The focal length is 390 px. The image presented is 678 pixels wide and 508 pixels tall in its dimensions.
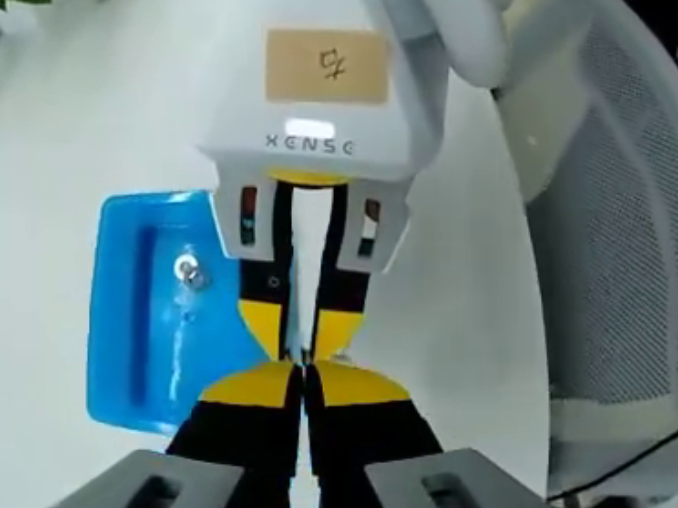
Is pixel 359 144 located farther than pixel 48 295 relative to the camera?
No

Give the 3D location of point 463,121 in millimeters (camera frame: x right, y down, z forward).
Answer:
(121, -122, 337)

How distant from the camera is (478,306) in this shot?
29.2cm

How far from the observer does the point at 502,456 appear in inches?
10.22

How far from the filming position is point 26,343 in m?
0.264

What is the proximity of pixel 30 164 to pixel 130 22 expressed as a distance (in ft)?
0.732

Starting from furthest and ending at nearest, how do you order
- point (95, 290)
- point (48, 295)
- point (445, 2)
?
point (48, 295), point (95, 290), point (445, 2)

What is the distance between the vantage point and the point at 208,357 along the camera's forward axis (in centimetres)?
27.3

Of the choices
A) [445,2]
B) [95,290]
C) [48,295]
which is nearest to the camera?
[445,2]

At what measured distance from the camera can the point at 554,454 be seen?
10.60 inches

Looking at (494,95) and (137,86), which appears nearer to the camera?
(137,86)

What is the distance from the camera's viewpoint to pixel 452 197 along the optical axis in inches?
12.45

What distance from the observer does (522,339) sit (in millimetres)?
285

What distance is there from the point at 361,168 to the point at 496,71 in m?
0.039

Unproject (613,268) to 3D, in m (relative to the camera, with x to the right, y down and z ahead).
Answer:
(0.250, 0.025, 0.287)

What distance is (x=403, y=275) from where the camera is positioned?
298 millimetres

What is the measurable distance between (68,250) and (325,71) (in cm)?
33.1

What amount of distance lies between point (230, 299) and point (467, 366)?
0.189 metres

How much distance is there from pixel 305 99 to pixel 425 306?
0.242 metres

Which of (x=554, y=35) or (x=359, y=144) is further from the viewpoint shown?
(x=554, y=35)

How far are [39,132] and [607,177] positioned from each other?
0.593 m

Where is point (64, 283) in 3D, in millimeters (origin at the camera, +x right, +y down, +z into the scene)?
(-243, 37, 283)

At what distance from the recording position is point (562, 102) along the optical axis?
313mm
